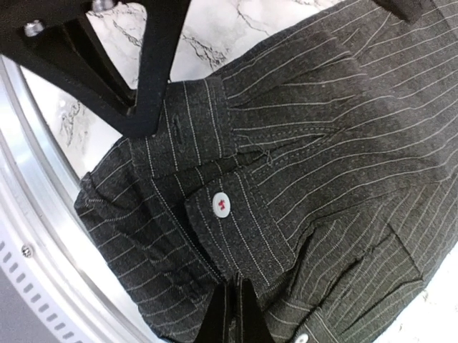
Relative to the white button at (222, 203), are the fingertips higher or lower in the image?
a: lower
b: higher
a: lower
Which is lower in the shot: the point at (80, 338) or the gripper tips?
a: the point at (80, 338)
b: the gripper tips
a: the point at (80, 338)
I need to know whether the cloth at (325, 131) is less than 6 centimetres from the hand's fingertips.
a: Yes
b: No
b: No
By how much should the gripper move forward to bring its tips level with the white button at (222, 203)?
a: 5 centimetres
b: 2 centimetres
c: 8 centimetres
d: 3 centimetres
a: 5 centimetres
